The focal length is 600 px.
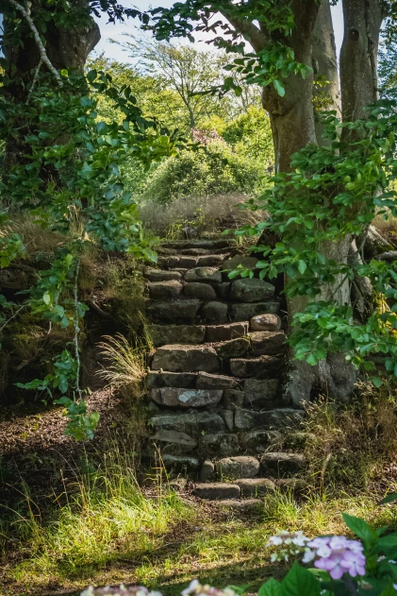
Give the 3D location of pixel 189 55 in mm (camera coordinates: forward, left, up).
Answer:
(18234, 293, 7518)

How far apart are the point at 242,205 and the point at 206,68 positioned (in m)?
15.8

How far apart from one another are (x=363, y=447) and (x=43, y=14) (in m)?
4.39

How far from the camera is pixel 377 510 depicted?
4750 mm

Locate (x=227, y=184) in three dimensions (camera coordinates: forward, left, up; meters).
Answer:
(10.97, -0.54, 2.10)

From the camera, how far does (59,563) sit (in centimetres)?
455

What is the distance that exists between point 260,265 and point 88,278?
4.10 m

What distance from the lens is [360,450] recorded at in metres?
5.50

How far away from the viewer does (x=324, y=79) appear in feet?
22.5

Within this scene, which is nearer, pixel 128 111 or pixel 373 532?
pixel 373 532

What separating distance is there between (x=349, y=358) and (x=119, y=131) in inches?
77.6

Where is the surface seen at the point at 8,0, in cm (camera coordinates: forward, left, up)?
(330, 107, 166)

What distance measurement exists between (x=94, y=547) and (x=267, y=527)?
1339 mm

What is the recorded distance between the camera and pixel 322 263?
11.7 feet

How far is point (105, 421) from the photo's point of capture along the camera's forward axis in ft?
19.6

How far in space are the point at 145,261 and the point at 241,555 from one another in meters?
4.02

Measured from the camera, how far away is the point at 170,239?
8.57 meters

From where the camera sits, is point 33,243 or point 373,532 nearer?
point 373,532

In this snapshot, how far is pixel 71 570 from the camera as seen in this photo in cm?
443

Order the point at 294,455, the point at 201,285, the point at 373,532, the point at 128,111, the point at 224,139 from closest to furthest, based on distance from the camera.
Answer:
the point at 373,532 → the point at 128,111 → the point at 294,455 → the point at 201,285 → the point at 224,139

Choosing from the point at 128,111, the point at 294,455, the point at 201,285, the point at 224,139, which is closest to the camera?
the point at 128,111

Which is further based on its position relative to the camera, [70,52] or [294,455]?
[70,52]

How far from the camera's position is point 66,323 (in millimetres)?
3082
